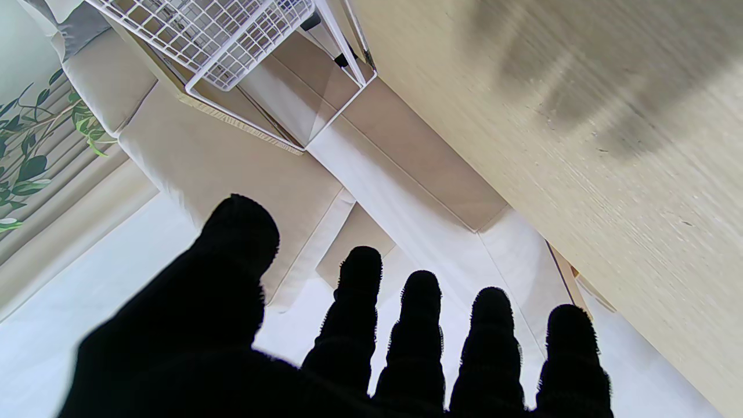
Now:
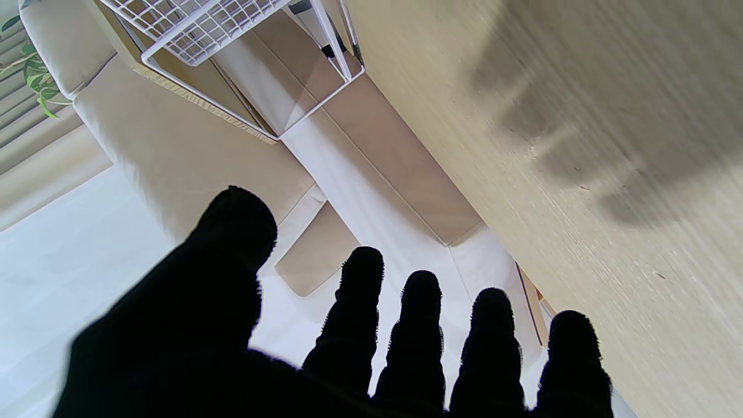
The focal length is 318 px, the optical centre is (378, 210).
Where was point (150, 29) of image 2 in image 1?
[190, 63]
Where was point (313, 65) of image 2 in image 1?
[328, 76]
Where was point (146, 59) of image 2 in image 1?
[189, 89]
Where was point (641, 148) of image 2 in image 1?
[648, 104]
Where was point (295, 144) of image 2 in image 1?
[321, 153]
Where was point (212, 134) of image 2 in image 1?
[243, 153]
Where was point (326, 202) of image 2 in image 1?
[356, 203]
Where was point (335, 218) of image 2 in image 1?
[367, 217]
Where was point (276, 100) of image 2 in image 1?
[297, 114]
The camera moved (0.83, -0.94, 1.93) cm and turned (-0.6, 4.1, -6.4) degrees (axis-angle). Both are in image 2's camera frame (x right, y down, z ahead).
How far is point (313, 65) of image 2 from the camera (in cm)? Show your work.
Same point in image 1: (328, 76)
Lens distortion: small
Corrected for the turn = (328, 76) rotated by (0.6, -4.1, 6.4) degrees = (320, 64)
Parallax in x = 320 - 313 = 7 px, too small to triangulate
Depth by eye ≈ 47.8 cm
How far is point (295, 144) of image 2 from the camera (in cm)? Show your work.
Same point in image 1: (321, 153)
Lens distortion: small
Corrected for the turn = (321, 153) rotated by (0.6, -4.1, 6.4) degrees = (304, 141)
Parallax in x = 304 - 295 = 9 px, too small to triangulate
Depth by eye ≈ 47.8 cm
